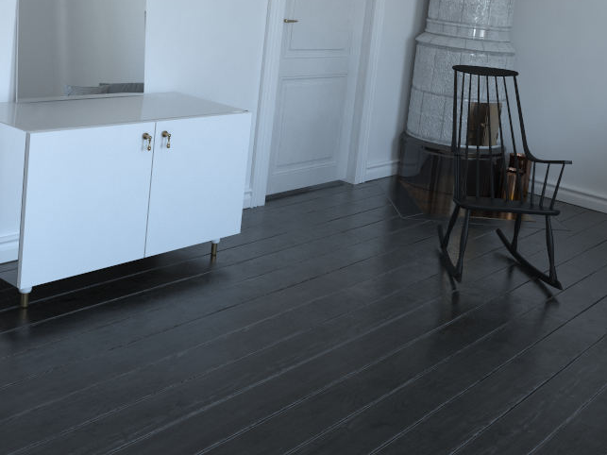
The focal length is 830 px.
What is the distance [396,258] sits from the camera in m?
4.46

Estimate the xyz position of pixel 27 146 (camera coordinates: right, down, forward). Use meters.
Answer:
(-1.03, -0.30, 3.14)

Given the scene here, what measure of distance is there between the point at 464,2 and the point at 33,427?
4027mm

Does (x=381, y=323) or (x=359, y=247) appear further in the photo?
(x=359, y=247)

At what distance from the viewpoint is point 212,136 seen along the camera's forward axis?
386 centimetres

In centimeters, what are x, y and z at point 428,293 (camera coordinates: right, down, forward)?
(59, 30, 404)

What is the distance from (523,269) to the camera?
4.49m

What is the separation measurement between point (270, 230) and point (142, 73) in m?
1.15

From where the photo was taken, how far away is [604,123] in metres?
5.68

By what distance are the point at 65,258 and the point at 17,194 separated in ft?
1.12

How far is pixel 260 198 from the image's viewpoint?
200 inches

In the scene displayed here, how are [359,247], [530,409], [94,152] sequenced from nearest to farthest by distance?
[530,409]
[94,152]
[359,247]

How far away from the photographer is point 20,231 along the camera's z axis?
128 inches

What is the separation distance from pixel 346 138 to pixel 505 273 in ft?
5.74

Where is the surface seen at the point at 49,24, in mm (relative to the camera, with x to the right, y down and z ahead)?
(-1133, -897, 3633)

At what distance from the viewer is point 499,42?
5638mm

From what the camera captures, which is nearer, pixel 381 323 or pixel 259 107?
pixel 381 323

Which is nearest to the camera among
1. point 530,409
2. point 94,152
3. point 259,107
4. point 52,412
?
point 52,412

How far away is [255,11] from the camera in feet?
15.2

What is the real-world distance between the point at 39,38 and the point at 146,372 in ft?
5.13

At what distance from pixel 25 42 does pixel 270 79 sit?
164cm

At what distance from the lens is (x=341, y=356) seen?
3323 mm
